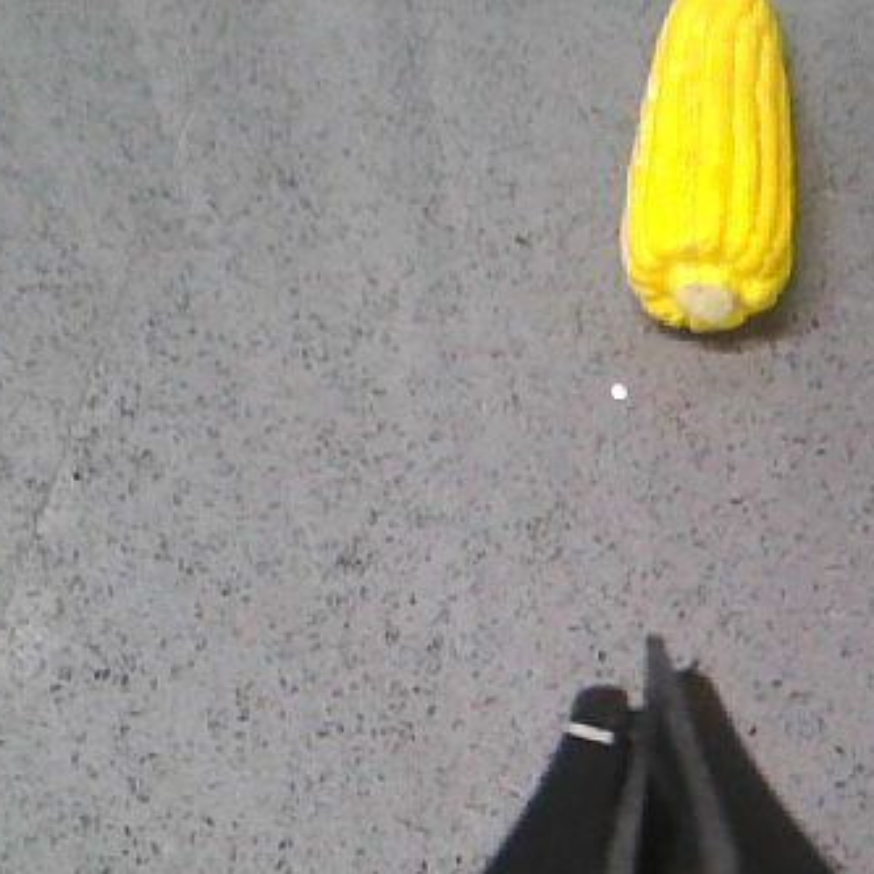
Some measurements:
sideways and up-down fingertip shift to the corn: Right by 1.8 centimeters, then up by 0.2 centimeters.
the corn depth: 37.0 centimeters.
